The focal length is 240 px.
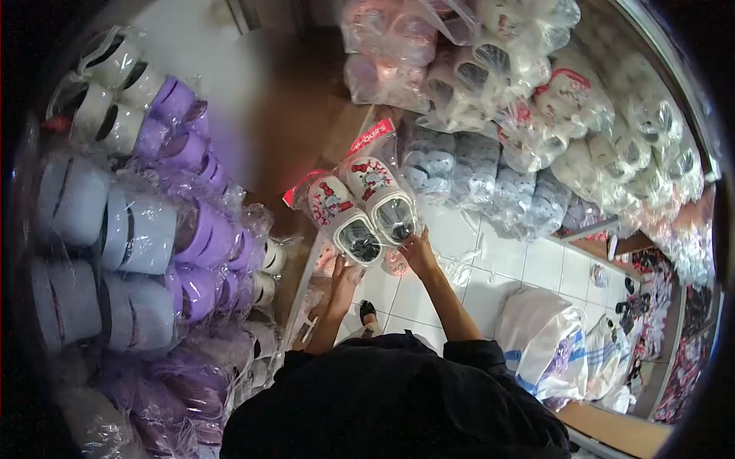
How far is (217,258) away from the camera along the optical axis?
0.820 feet

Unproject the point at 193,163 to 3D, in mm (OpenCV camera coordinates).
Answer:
(-342, -135, 350)

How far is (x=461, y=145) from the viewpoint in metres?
1.007

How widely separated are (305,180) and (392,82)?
0.348 m

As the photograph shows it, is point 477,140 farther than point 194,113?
Yes

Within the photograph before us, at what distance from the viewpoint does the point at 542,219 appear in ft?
3.130

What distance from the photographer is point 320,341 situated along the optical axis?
1.392 ft

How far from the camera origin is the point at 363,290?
4.181 ft

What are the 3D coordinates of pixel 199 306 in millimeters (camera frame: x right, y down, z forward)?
(-214, 94, 232)

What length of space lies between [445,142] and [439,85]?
20.82 inches

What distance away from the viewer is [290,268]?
1.717 ft

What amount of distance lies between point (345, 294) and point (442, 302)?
7.55 inches

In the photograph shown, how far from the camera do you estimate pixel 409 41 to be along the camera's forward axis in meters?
0.375

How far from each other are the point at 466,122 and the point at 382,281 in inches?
36.98

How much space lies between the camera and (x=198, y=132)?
34.5cm

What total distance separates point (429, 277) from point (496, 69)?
48.5 centimetres

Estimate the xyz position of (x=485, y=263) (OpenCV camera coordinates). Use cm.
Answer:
(69.7, 18.4, 128.4)

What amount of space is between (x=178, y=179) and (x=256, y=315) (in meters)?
0.311

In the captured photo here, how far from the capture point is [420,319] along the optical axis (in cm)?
120.7
